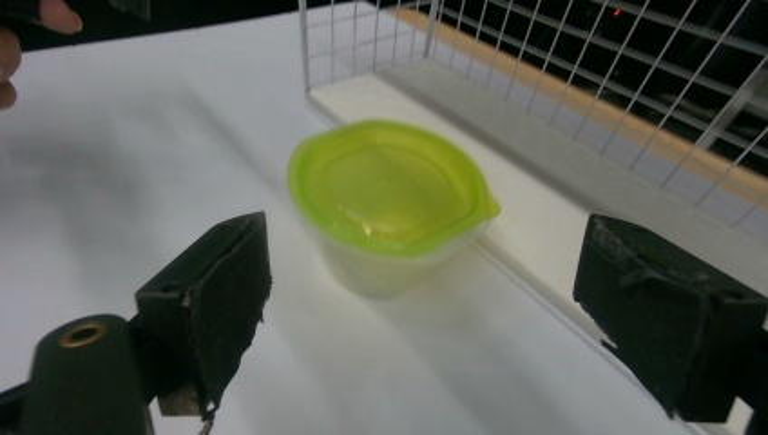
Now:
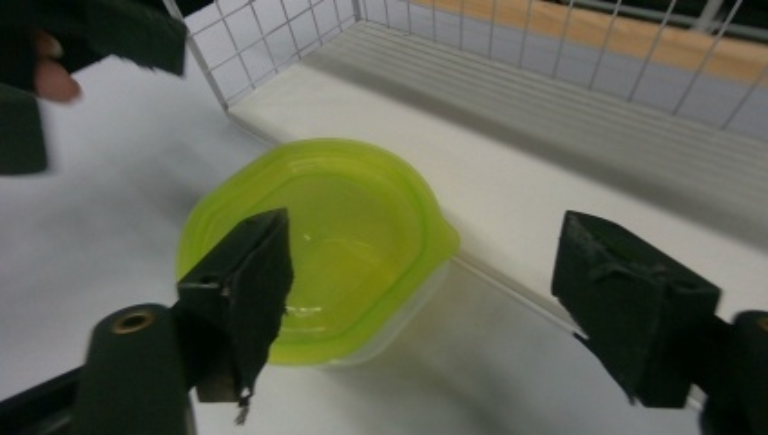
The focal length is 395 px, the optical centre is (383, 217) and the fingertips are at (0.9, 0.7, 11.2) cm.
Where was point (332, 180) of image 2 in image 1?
[405, 153]
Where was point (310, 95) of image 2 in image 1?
[381, 99]
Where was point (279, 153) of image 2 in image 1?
[369, 124]
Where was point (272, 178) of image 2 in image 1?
[361, 139]
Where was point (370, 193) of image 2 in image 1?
[434, 168]
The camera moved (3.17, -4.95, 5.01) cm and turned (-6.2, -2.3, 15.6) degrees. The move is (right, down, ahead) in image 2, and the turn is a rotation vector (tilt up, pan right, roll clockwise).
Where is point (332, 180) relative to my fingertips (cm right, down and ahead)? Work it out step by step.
In image 1: (405, 153)
Lens distortion: small
Without the rotation = (405, 153) rotated by (6.2, 2.3, -15.6) degrees = (397, 103)
Parallax in y = 103 − 180 = -77 px
Pixels from centre = 103 − 217 = -114 px
Depth = (focal length × move down − pixels from centre × move ahead) ÷ parallax = (395 × (-4.95) − (-114) × 5.01) ÷ (-77) = (-1955.25 − (-571.14)) ÷ (-77) = -1384.11 ÷ (-77) = 18.0 cm
Right of the camera = (x − centre x) × depth ÷ focal length = (332 − 383) × 18.0 ÷ 395 = -2.3 cm
Down from the camera = (y − centre y) × depth ÷ focal length = (180 − 217) × 18.0 ÷ 395 = -1.7 cm
Offset = (right, down, depth) − fingertips = (-2.3, -1.7, 18.0) − (0.9, 0.7, 11.2) = (-3.2, -2.4, 6.8) cm
Between the fingers? no
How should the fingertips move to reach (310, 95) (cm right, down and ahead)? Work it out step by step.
In image 1: (381, 99)
Lens distortion: small
Without the rotation = (381, 99) rotated by (6.2, 2.3, -15.6) degrees = (358, 54)
Parallax in x = 358 − 310 = 48 px
Pixels from centre = 358 − 383 = -25 px
Depth = (focal length × move right − pixels from centre × move ahead) ÷ parallax = (395 × 3.17 − (-25) × 5.01) ÷ 48 = (1252.15 − (-125.25)) ÷ 48 = 1377.4 ÷ 48 = 28.7 cm
Right of the camera = (x − centre x) × depth ÷ focal length = (310 − 383) × 28.7 ÷ 395 = -5.3 cm
Down from the camera = (y − centre y) × depth ÷ focal length = (95 − 217) × 28.7 ÷ 395 = -8.9 cm
Offset = (right, down, depth) − fingertips = (-5.3, -8.9, 28.7) − (0.9, 0.7, 11.2) = (-6.2, -9.6, 17.5) cm
Between the fingers? no
